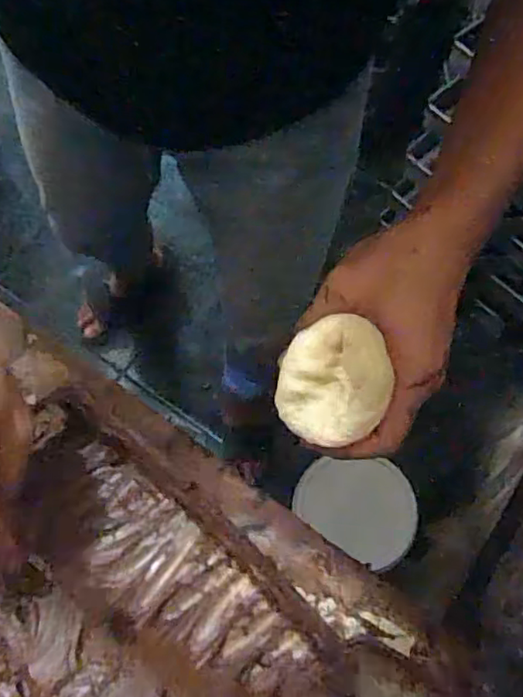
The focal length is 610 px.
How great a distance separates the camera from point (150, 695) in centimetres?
40.2

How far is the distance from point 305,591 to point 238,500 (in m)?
0.08

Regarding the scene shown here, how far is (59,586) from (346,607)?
0.21 meters

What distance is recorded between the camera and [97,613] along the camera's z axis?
43.0 centimetres

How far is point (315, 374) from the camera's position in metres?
0.33

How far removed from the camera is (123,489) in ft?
1.57

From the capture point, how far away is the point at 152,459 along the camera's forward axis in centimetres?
49.4

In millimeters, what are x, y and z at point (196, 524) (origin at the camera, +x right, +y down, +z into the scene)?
(-49, 136, 471)

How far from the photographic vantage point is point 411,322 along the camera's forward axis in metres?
0.32

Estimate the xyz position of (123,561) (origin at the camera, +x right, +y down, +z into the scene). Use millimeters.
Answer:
(-102, 157, 455)

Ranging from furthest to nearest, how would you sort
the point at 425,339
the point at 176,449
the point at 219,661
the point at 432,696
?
the point at 176,449
the point at 219,661
the point at 432,696
the point at 425,339

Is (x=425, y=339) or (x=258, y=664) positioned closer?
(x=425, y=339)

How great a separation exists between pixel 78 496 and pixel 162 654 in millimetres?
132

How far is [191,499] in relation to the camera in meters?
0.48

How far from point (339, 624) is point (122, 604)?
0.16 metres

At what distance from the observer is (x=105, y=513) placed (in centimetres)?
46.9

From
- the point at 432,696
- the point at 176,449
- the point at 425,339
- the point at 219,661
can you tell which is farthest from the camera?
the point at 176,449

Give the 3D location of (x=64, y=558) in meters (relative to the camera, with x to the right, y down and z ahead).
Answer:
(-0.141, 0.151, 0.445)

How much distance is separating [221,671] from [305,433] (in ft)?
0.67

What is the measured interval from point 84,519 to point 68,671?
0.10 metres

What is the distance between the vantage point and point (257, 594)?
44.9 centimetres

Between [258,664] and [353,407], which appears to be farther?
[258,664]

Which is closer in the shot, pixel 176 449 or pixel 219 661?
pixel 219 661
